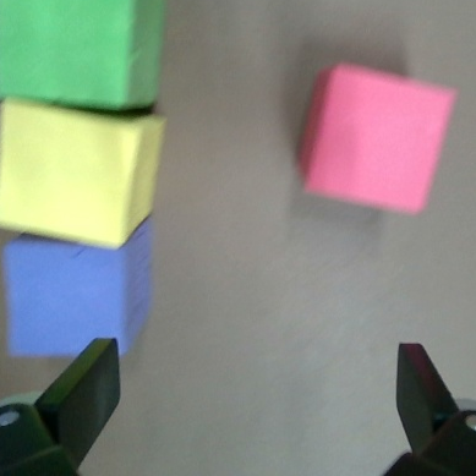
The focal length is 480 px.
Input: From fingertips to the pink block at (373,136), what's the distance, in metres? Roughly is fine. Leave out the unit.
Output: 0.12
